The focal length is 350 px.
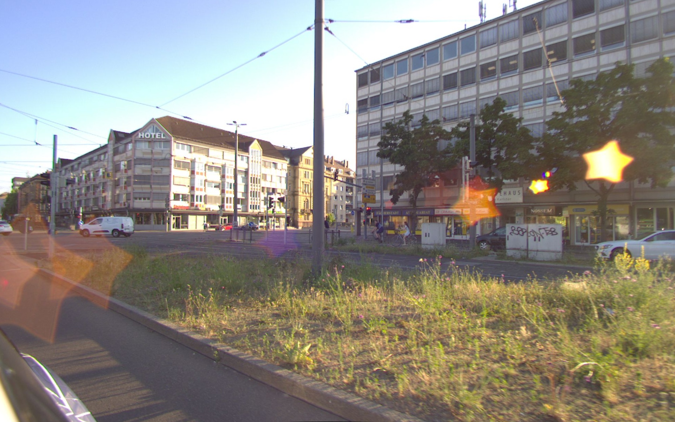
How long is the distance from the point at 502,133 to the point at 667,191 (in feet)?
37.2

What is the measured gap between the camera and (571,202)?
25919 mm

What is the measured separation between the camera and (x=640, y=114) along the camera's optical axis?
64.6ft

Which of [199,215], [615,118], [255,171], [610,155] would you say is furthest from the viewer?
[255,171]

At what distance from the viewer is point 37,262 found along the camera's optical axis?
1165 cm

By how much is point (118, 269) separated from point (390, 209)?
3000 centimetres

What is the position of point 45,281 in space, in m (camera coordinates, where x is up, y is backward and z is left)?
(-1.58, -7.98, 6.52)

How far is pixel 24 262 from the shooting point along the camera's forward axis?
38.7 feet

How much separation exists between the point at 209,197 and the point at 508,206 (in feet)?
183

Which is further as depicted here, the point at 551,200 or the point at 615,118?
the point at 551,200

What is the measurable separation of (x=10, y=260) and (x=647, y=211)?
42.2 m

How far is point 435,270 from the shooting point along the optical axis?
10.7m

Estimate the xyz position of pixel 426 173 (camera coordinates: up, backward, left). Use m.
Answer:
(3.26, -32.69, -8.84)

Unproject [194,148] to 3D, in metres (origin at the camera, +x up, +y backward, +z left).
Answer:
(11.38, -66.72, 26.16)

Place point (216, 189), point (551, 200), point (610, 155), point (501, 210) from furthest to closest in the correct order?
point (216, 189), point (501, 210), point (551, 200), point (610, 155)

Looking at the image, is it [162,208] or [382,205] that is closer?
[382,205]

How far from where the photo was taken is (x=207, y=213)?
67.8 m

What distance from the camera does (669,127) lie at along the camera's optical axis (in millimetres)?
19417

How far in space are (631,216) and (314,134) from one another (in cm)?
2774

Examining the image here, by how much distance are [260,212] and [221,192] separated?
35.1ft

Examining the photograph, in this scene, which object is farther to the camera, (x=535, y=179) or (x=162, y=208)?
(x=162, y=208)

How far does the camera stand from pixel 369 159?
1607 inches

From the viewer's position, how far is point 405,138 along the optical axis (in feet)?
102
